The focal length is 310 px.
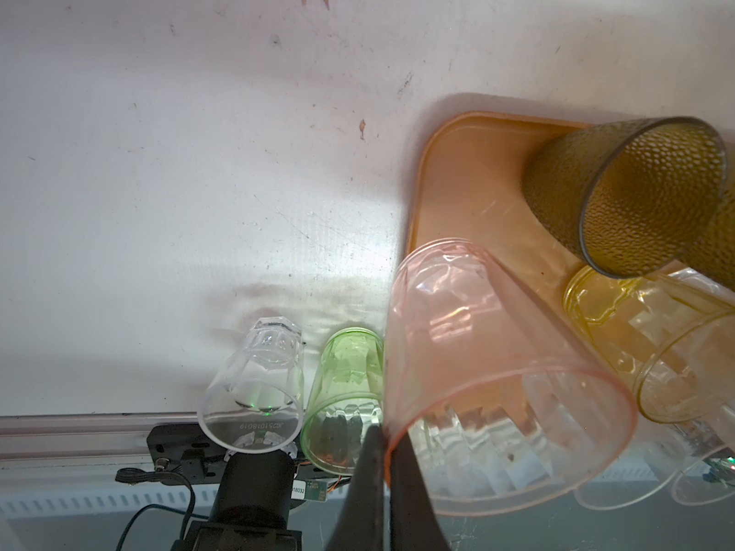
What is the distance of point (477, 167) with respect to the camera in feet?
0.675

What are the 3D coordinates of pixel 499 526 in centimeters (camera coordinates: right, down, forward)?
(17.9, 31.7, 41.3)

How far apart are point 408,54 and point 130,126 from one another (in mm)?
169

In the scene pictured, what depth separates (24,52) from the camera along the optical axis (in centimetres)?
17.2

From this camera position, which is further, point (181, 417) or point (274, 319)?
point (181, 417)

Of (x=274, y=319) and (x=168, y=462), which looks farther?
(x=168, y=462)

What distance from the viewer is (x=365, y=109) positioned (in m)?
0.190

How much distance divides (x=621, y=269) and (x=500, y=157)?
0.097 meters

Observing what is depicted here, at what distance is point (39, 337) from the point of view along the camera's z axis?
248 mm

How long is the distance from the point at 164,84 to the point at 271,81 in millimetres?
60

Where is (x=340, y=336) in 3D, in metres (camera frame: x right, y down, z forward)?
(-0.021, 0.046, 0.253)

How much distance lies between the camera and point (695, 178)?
0.147m

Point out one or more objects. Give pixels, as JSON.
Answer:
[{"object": "pink glass", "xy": [490, 372]}]

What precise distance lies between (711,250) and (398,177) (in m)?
0.177

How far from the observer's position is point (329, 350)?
24.6 centimetres

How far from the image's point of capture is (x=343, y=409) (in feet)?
0.645

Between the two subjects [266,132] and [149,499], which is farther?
[149,499]

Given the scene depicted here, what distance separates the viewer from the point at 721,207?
0.476 ft
